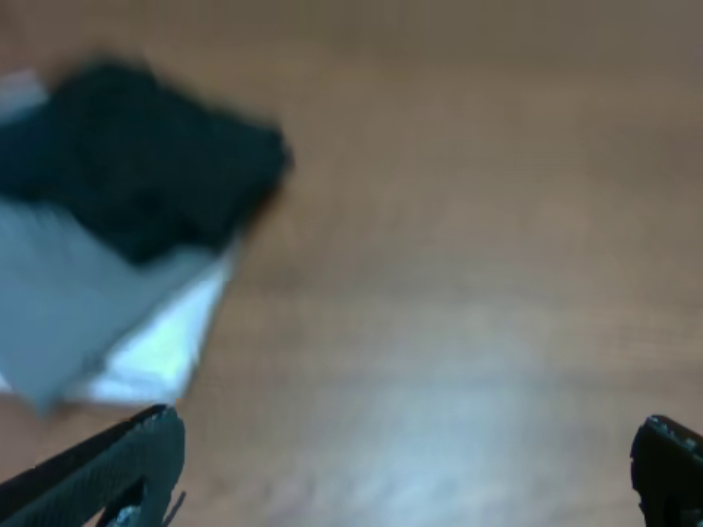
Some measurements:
Tell me how much farther the gripper must advance to line up with the black soft-fabric garment at <161, 170>. [centimetres]
30.0 cm
Sideways, where's the black soft-fabric garment at <161, 170> compared to the fingertips in centimetres?
left by 19.9 cm
